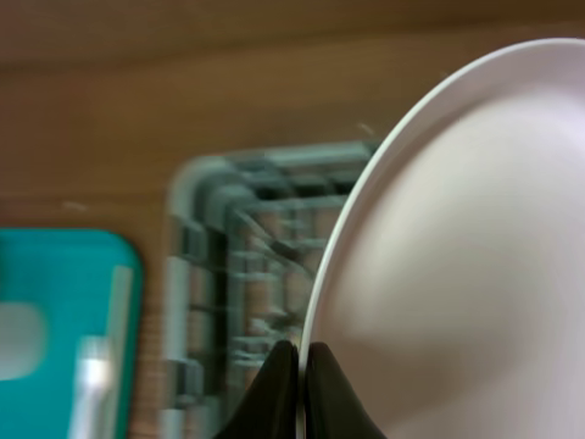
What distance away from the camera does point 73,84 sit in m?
0.464

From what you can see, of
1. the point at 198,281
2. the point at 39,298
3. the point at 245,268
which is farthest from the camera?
the point at 39,298

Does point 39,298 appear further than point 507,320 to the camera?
Yes

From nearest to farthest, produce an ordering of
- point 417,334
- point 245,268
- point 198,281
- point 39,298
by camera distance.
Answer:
1. point 417,334
2. point 198,281
3. point 245,268
4. point 39,298

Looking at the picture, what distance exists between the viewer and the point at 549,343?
133 millimetres

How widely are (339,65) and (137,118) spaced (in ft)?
0.734

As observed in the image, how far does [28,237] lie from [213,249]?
0.772 ft

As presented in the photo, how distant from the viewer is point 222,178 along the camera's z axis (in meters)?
0.292

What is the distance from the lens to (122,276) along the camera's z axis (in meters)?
0.384

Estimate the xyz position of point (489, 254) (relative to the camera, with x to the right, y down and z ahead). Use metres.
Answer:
(0.064, 0.011, 0.127)

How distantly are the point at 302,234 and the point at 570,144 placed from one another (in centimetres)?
23.0

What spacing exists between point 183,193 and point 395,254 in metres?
0.196

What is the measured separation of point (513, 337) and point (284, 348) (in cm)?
8.8

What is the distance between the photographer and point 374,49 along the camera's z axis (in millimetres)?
386

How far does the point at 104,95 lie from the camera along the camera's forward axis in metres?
0.449

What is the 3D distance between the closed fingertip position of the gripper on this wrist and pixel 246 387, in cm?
26.0

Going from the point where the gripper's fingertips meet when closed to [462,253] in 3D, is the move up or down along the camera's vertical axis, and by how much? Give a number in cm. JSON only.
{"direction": "up", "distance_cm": 2.4}

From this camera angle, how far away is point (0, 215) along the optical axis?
444mm

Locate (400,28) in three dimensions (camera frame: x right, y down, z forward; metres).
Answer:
(0.104, -0.183, 0.374)

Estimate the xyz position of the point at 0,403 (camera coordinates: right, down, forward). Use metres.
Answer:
(-0.284, 0.179, 0.387)

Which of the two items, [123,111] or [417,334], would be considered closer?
[417,334]

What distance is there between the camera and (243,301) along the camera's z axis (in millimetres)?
345

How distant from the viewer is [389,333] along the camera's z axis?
118mm

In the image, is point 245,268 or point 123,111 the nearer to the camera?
point 245,268

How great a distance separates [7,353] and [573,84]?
1.473 ft

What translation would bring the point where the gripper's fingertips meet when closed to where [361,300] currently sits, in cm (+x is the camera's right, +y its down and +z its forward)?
(1.8, -1.1, 2.0)

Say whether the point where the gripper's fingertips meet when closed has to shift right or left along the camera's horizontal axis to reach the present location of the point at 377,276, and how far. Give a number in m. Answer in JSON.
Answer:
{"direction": "right", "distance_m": 0.024}
